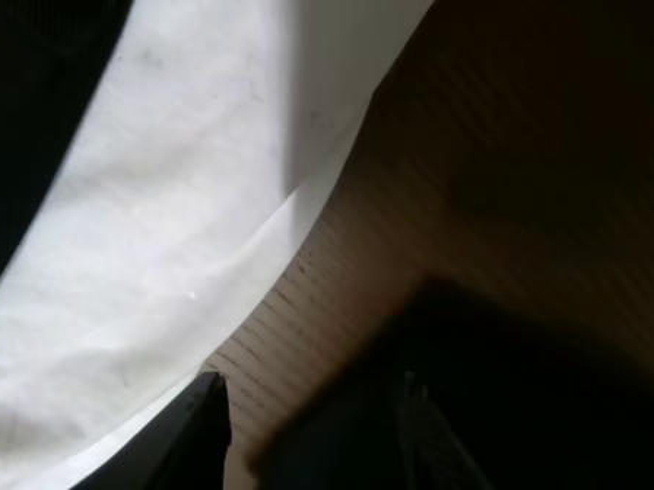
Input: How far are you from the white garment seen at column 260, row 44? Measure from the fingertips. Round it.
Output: Approximately 8 centimeters.
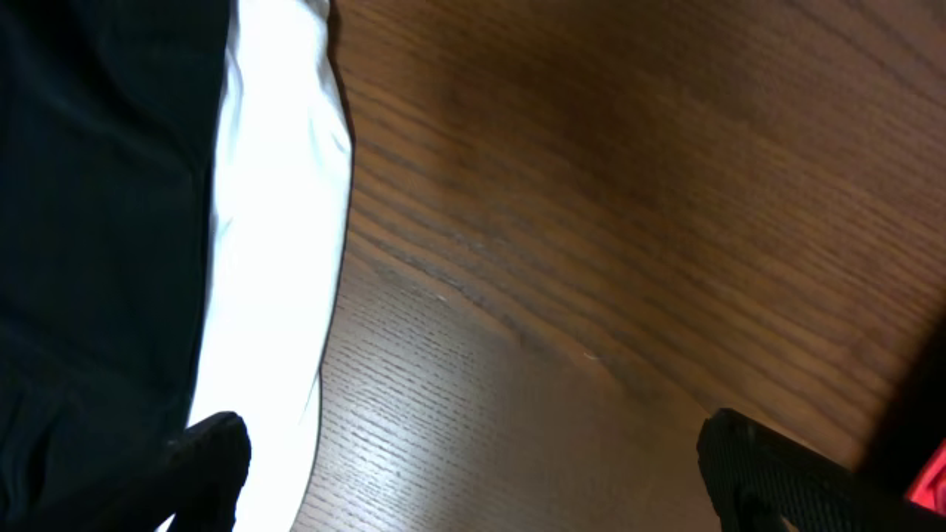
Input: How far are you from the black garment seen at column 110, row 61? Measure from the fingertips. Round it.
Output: Approximately 23 centimeters.
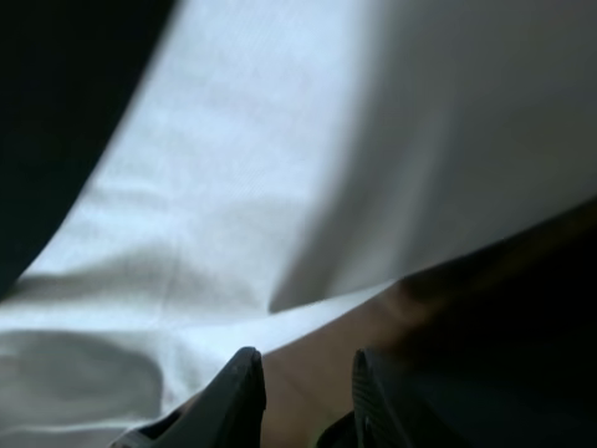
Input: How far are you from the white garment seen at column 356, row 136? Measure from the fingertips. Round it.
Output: Approximately 6 centimeters.
